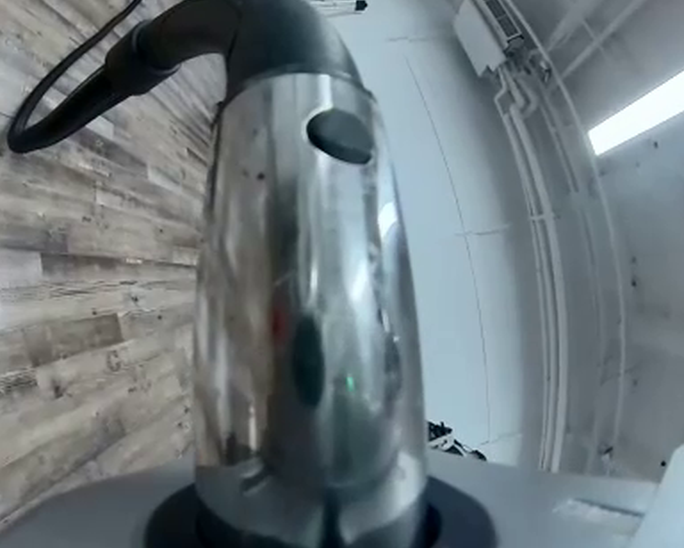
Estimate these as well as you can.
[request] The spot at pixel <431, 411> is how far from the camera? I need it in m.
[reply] 2.79
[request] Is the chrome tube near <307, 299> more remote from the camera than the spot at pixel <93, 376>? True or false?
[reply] false
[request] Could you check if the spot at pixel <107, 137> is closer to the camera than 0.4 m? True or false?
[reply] false
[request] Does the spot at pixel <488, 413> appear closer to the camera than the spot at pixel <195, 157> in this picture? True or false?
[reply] false
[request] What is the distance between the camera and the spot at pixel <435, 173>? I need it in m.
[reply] 2.87
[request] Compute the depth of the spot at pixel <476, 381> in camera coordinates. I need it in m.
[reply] 2.80
